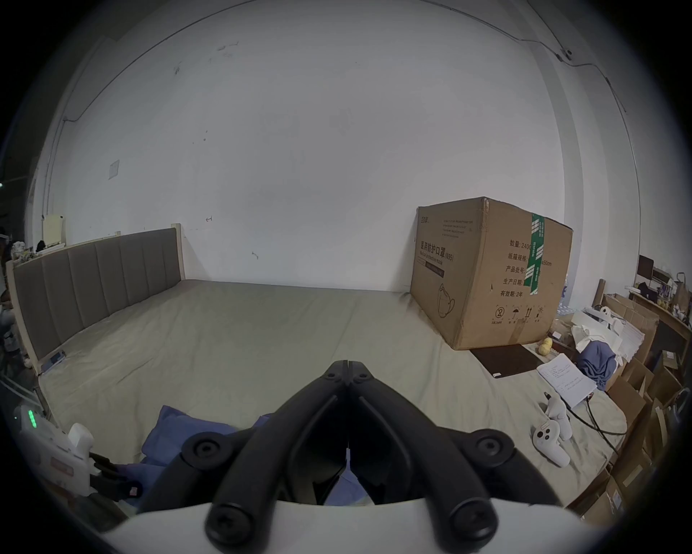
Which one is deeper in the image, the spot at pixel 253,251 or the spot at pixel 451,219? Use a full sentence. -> In terms of distance to the camera, between the spot at pixel 451,219 and the spot at pixel 253,251 the larger belongs to the spot at pixel 253,251.
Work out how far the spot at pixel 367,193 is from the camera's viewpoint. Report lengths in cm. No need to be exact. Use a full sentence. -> Looking through the camera, the spot at pixel 367,193 is about 105 cm away.
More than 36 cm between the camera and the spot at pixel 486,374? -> Yes
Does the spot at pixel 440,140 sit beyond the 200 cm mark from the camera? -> No
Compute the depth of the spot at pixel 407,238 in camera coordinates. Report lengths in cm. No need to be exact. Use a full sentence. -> The spot at pixel 407,238 lies at roughly 111 cm from the camera.
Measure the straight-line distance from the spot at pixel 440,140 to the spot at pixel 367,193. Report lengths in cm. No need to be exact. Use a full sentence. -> The vector from the spot at pixel 440,140 to the spot at pixel 367,193 has a length of 57 cm.
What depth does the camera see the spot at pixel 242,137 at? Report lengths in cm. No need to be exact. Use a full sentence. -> The estimated depth of the spot at pixel 242,137 from the camera is 94 cm.
